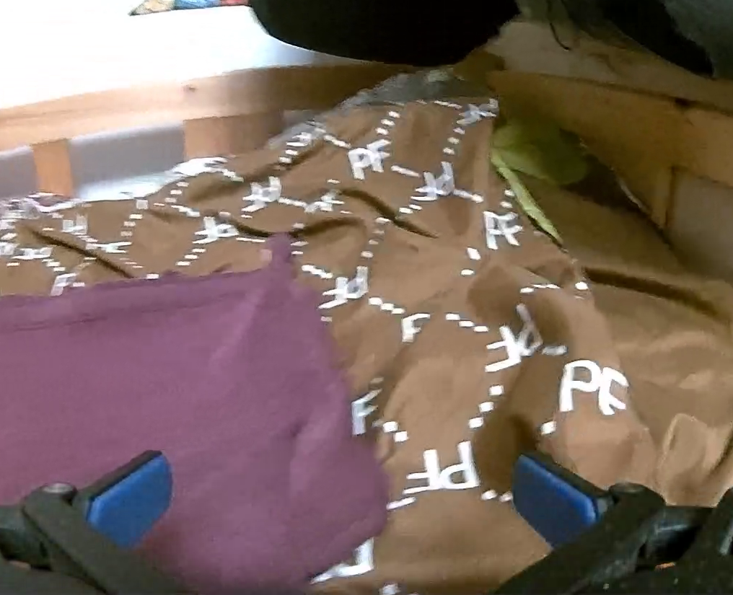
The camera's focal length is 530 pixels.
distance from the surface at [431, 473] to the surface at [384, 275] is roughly 0.156 meters
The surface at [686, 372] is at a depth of 0.249 meters.
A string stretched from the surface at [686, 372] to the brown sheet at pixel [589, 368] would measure 0.096 meters.
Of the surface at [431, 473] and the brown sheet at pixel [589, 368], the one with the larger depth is the surface at [431, 473].
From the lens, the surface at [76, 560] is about 0.061 meters away.
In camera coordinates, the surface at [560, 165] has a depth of 0.440 meters.
